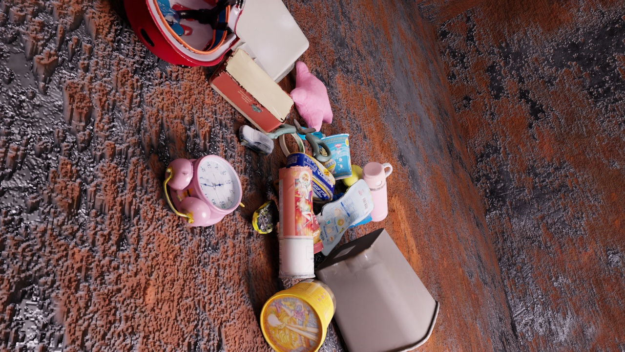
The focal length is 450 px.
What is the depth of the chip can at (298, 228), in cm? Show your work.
Edge pixels: (294, 166), (296, 278)
Physical size across the view ≈ 21.9 cm
Apparent size = √((296 - 294)² + (278 - 166)²) = 112 px
Depth = focal length × physical size / apparent size = 450 × 21.9 / 112 = 88.0 cm
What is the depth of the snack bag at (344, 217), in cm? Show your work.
Edge pixels: (362, 179), (323, 254)
Physical size across the view ≈ 20.1 cm
Apparent size = √((362 - 323)² + (254 - 179)²) = 85 px
Depth = focal length × physical size / apparent size = 450 × 20.1 / 85 = 106.4 cm
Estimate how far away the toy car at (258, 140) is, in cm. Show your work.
Edge pixels: (238, 131), (273, 148)
Physical size across the view ≈ 8.1 cm
Apparent size = √((273 - 238)² + (148 - 131)²) = 39 px
Depth = focal length × physical size / apparent size = 450 × 8.1 / 39 = 93.5 cm
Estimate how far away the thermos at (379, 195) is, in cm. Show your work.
Edge pixels: (378, 162), (372, 221)
Physical size across the view ≈ 16.0 cm
Apparent size = √((378 - 372)² + (221 - 162)²) = 59 px
Depth = focal length × physical size / apparent size = 450 × 16.0 / 59 = 122.0 cm
